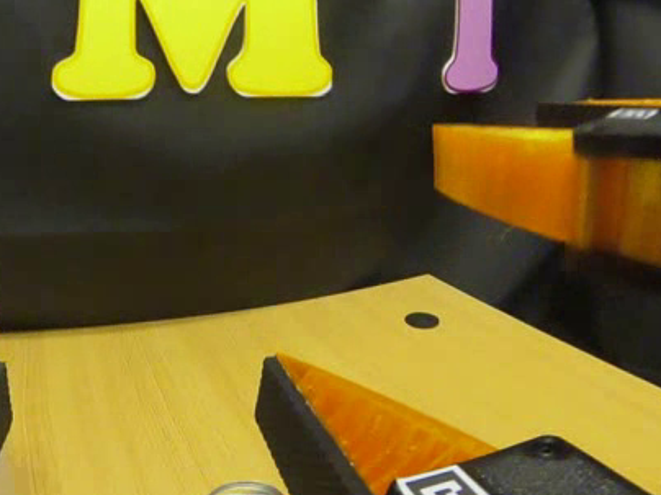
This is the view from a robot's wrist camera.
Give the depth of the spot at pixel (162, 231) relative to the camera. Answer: About 23.6 in.
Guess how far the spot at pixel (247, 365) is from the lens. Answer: About 24.1 in.
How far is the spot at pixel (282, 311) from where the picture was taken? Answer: About 29.4 in.
